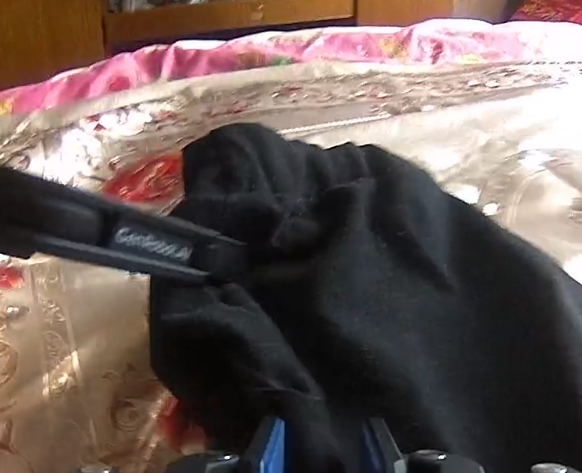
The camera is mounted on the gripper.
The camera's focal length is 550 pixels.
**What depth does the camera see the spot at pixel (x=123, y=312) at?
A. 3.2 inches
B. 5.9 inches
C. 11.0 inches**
C. 11.0 inches

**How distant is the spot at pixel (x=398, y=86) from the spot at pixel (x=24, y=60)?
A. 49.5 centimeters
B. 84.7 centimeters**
B. 84.7 centimeters

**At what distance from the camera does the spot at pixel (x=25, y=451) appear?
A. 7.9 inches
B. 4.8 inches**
A. 7.9 inches

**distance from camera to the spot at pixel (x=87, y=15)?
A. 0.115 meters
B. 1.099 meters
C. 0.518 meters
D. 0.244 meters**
B. 1.099 meters

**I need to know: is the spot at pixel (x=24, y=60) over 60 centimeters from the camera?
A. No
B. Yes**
B. Yes

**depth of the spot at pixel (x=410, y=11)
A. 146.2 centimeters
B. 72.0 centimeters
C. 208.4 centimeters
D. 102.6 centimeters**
A. 146.2 centimeters

